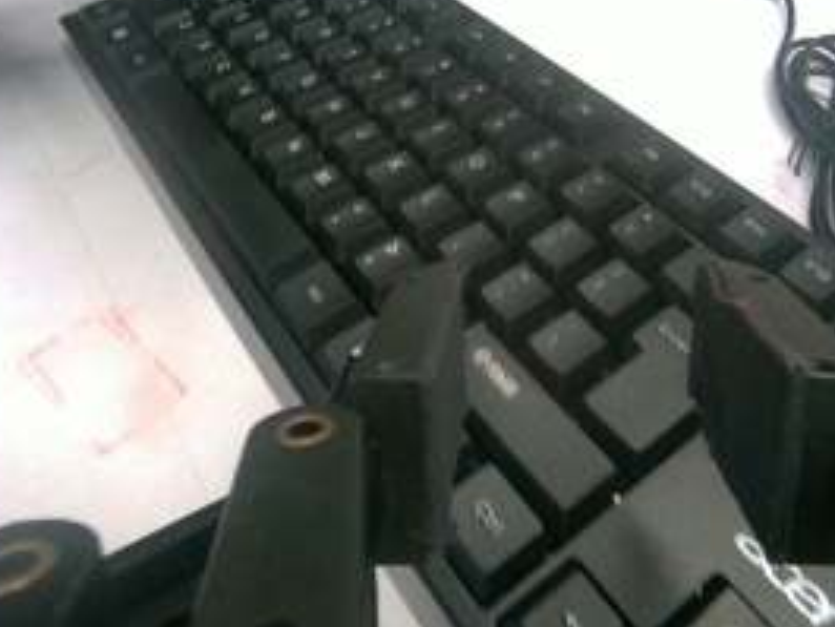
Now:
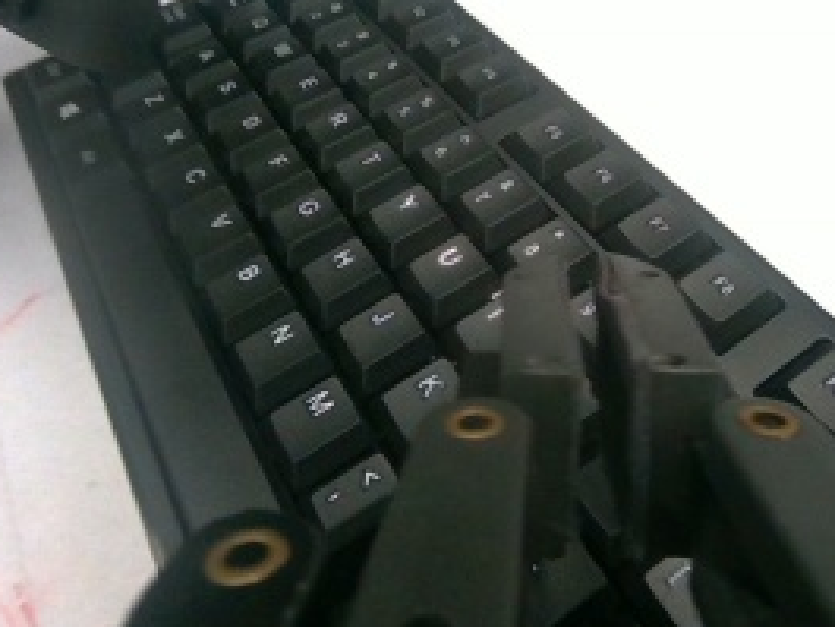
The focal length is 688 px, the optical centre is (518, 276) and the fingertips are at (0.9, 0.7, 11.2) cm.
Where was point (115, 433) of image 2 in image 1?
[172, 228]
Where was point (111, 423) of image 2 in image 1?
[169, 223]
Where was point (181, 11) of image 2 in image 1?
out of view
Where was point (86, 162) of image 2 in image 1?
[138, 62]
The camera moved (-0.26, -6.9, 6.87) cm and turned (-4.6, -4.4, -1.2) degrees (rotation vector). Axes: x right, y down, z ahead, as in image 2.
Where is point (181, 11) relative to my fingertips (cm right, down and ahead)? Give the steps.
Match in image 1: out of view, so can't triangulate
Depth by eye ≈ 21.3 cm
Right of the camera ≈ -10.6 cm
Down from the camera ≈ -8.3 cm
Offset = (right, down, depth) − fingertips = (-10.6, -8.3, 21.3) − (0.9, 0.7, 11.2) = (-11.5, -9.0, 10.1) cm
Between the fingers? no
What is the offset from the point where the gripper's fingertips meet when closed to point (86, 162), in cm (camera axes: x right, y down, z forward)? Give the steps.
Match in image 1: (138, 62)
Lens distortion: small
Corrected for the turn = (138, 62) rotated by (4.6, 4.4, 1.2) degrees = (200, 2)
Parallax in y = 2 − 162 = -160 px
Pixels from centre = 2 − 276 = -274 px
Depth = (focal length × move down − pixels from centre × move ahead) / parallax = (688 × (-6.9) − (-274) × 6.87) / (-160) = (-4747.2 − (-1882.38)) / (-160) = -2864.82 / (-160) = 17.9 cm
Right of the camera ≈ -11.4 cm
Down from the camera ≈ -3.0 cm
Offset = (right, down, depth) − fingertips = (-11.4, -3.0, 17.9) − (0.9, 0.7, 11.2) = (-12.3, -3.7, 6.7) cm
Between the fingers? no
